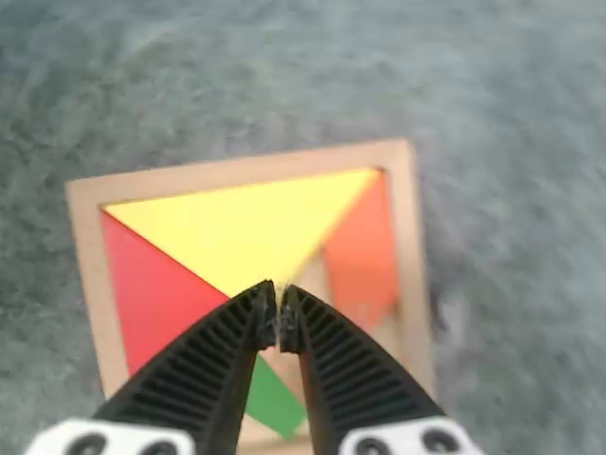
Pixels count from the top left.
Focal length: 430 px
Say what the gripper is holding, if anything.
The gripper doesn't appear to be holding anything.
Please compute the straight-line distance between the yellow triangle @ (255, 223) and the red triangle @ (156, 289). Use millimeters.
44 millimetres.
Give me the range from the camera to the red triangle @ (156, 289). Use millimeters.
159 millimetres.
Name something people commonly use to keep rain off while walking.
An umbrella
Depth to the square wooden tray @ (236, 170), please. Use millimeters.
160 millimetres.
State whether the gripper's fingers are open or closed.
The gripper is closed or very nearly so, with its fingertips almost together.
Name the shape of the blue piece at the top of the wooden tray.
It's a triangle, but yellow, not blue.
